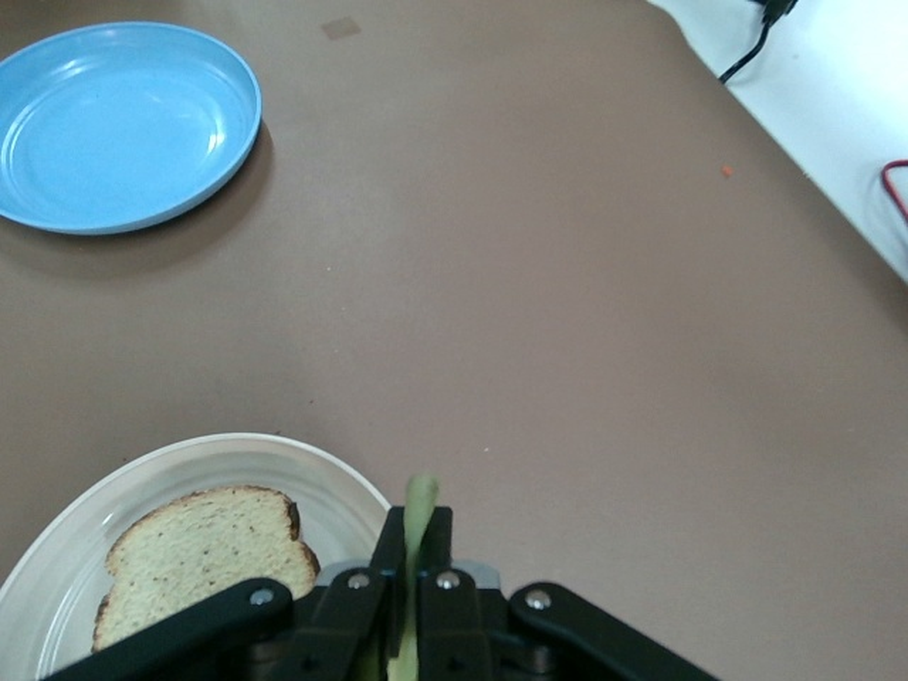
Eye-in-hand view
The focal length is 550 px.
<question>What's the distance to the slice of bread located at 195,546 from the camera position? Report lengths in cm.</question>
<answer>About 27 cm.</answer>
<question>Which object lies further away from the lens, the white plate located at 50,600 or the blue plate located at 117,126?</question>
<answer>The blue plate.</answer>
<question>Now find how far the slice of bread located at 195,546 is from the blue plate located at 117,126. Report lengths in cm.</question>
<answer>About 32 cm.</answer>
